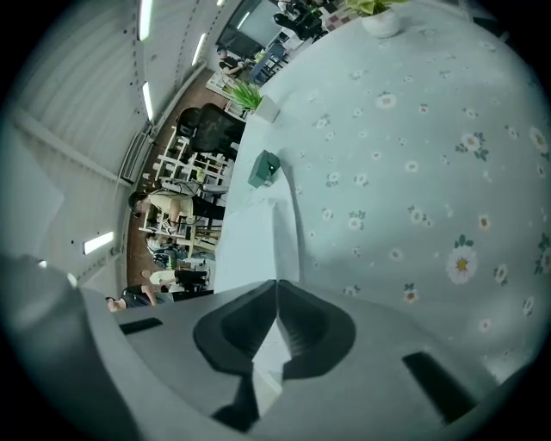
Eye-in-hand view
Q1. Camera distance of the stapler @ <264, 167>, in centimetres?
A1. Maybe 17.2cm.

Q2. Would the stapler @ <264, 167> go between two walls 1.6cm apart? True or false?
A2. False.

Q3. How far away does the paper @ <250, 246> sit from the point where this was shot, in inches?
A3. Roughly 7.8in.

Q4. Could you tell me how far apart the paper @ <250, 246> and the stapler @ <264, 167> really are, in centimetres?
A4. The distance is about 12.2cm.

